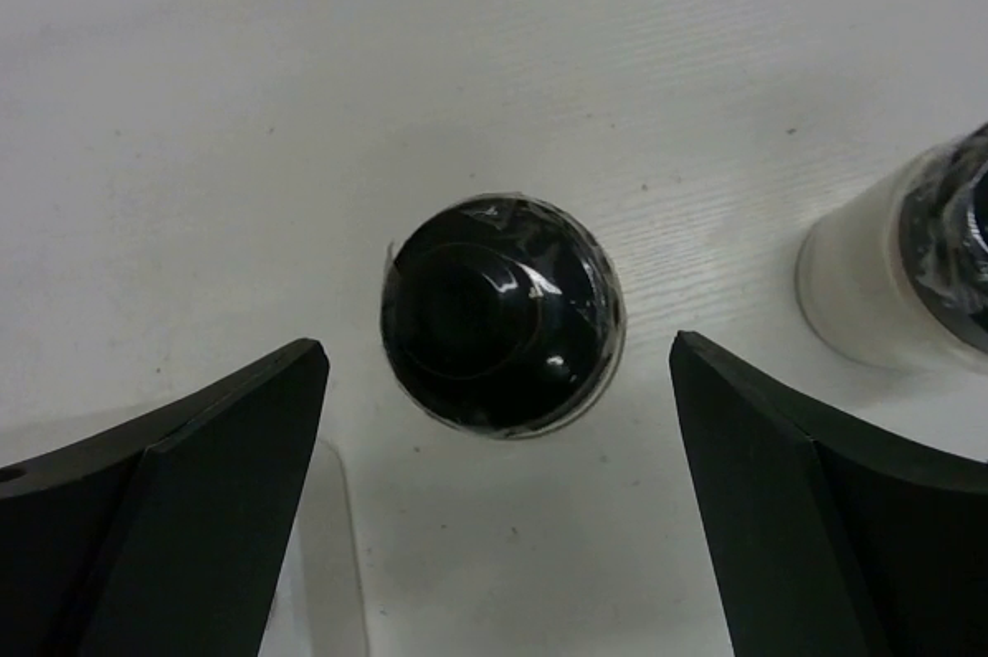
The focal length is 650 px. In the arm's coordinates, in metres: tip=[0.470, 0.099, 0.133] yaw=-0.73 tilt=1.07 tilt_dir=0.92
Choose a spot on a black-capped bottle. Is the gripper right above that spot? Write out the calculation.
Black-capped bottle: pixel (503, 314)
Where the gripper would land: (496, 350)
Error right in the image ≈ 0.007 m
Error up in the image ≈ 0.006 m
Image right, in the arm's axes = (cos(yaw), sin(yaw)) = (cos(-0.73), sin(-0.73)) = (0.745, -0.667)
Image up, in the arm's axes = (-sin(yaw), cos(yaw)) = (0.667, 0.745)
Move = error right × image right + error up × image up = 0.007 × (0.745, -0.667) + 0.006 × (0.667, 0.745) = (0.009, 0.000) m
Target = tip + move = (0.470, 0.099) + (0.009, 0.000) = (0.479, 0.099) m
Length of the move = √(0.009² + 0.000²) = 0.009 m
Lined up (within 0.02 m)? 0.009 < 0.02, so yes
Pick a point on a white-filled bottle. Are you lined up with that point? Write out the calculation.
White-filled bottle: pixel (935, 261)
Where the gripper would land: (496, 350)
Error right in the image ≈ 0.100 m
Error up in the image ≈ 0.019 m
Image right, in the arm's axes = (cos(yaw), sin(yaw)) = (cos(-0.73), sin(-0.73)) = (0.745, -0.667)
Image up, in the arm's axes = (-sin(yaw), cos(yaw)) = (0.667, 0.745)
Move = error right × image right + error up × image up = 0.100 × (0.745, -0.667) + 0.019 × (0.667, 0.745) = (0.087, -0.053) m
Target = tip + move = (0.470, 0.099) + (0.087, -0.053) = (0.557, 0.046) m
Length of the move = √(0.087² + (-0.053)²) = 0.102 m
Lined up (within 0.02 m)? 0.102 ≥ 0.02, so no
